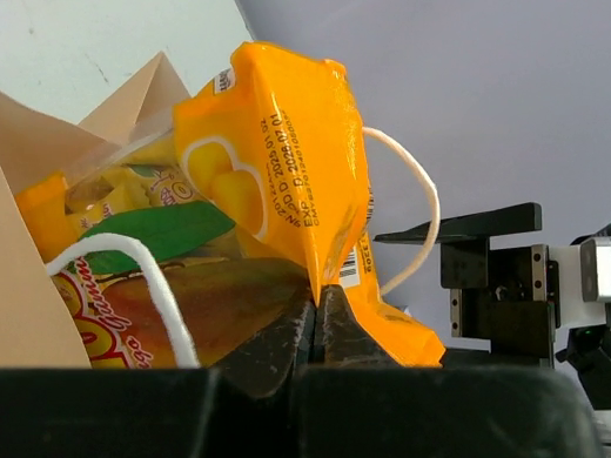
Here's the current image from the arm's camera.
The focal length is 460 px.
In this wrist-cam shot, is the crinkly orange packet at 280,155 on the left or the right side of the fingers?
left
